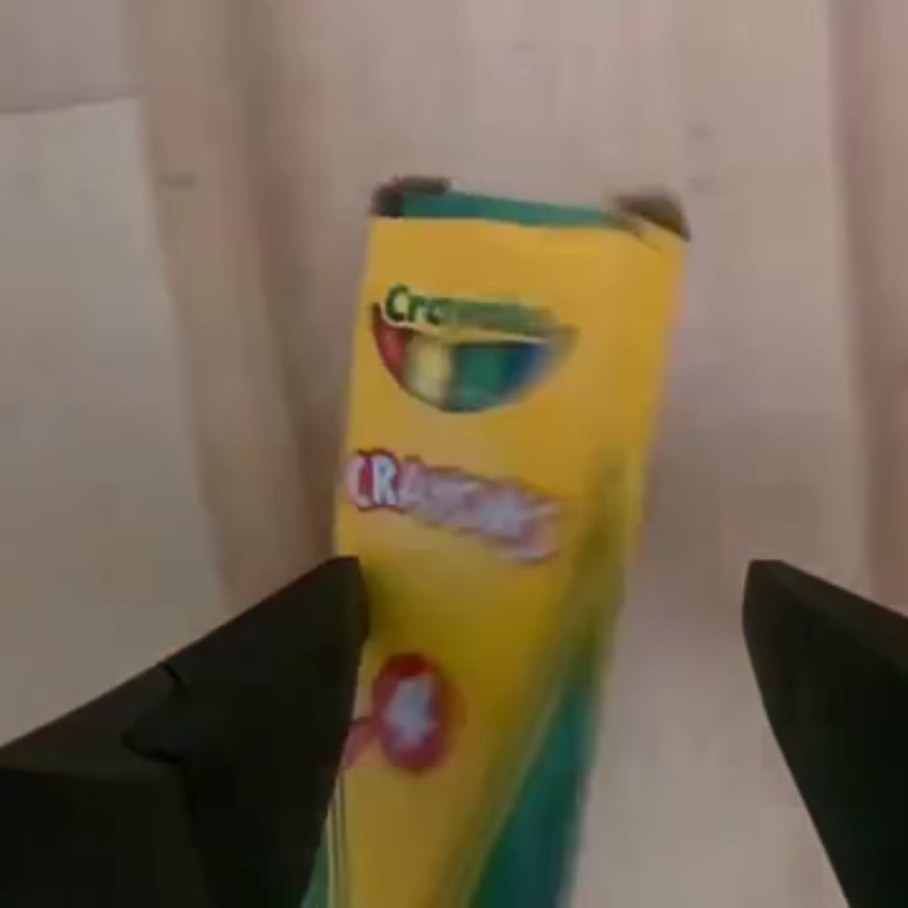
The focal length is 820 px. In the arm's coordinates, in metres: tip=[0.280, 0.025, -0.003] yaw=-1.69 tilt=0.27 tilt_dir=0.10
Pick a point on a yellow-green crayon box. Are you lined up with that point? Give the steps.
Yellow-green crayon box: at (480, 480)
Going straight down, the gripper lands at: (561, 604)
Offset right in the picture ≈ -0.010 m
Offset up in the picture ≈ 0.018 m
Picture right, in the arm's axes = (cos(yaw), sin(yaw)) = (cos(-1.69), sin(-1.69)) = (-0.119, -0.993)
Picture up, in the arm's axes = (-sin(yaw), cos(yaw)) = (0.993, -0.119)
Move = offset right · picture right + offset up · picture up = -0.010 · (-0.119, -0.993) + 0.018 · (0.993, -0.119) = (0.019, 0.008) m
Goal = tip + move = (0.280, 0.025) + (0.019, 0.008) = (0.299, 0.033) m
Length of the move = √(0.019² + 0.008²) = 0.021 m
Lined up (within 0.02 m)? 0.021 ≥ 0.02, so no
